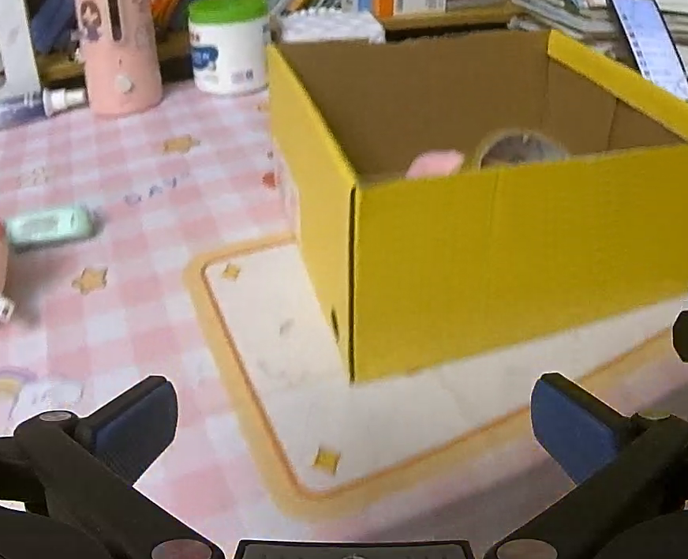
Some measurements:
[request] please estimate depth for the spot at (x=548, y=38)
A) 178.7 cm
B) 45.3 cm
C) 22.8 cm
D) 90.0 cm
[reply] B
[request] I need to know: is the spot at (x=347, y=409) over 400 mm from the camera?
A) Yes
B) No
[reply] B
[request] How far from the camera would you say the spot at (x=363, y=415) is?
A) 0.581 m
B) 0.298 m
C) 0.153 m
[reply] B
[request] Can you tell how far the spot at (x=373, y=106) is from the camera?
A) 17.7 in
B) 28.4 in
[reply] A
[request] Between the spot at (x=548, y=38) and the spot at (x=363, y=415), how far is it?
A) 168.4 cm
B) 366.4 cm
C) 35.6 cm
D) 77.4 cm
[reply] C
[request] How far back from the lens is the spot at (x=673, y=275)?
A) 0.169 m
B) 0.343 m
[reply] B
